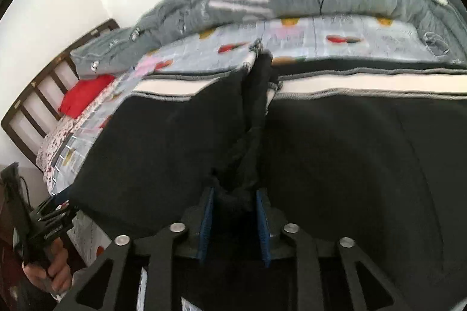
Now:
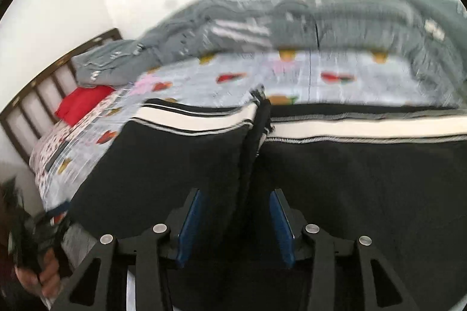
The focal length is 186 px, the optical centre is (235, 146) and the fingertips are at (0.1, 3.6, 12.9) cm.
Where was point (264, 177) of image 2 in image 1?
[278, 136]
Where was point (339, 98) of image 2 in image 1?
[348, 55]
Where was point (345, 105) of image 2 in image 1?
[355, 61]
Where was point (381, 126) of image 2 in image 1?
[396, 80]
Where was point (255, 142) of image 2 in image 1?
[261, 96]
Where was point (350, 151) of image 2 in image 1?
[367, 106]
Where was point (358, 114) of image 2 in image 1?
[370, 69]
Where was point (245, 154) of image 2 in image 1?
[250, 105]
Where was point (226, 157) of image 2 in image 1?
[232, 116]
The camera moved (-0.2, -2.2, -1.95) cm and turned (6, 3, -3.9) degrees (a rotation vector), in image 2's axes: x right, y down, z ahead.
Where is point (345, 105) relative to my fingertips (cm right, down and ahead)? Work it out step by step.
In image 1: (355, 61)
Lens distortion: too large to triangulate
Estimated depth ≈ 21.2 cm
Right of the camera ≈ 14.6 cm
Down from the camera ≈ -5.4 cm
From the fingertips = (right, down, depth) - fingertips = (14.6, -5.4, 21.2) - (0.1, 3.6, 12.9) = (14.5, -9.0, 8.3) cm
Between the fingers? no
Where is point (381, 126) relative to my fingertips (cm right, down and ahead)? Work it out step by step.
In image 1: (396, 80)
Lens distortion: too large to triangulate
Estimated depth ≈ 17.5 cm
Right of the camera ≈ 18.0 cm
Down from the camera ≈ -2.5 cm
From the fingertips = (right, down, depth) - fingertips = (18.0, -2.5, 17.5) - (0.1, 3.6, 12.9) = (17.9, -6.1, 4.6) cm
Between the fingers? no
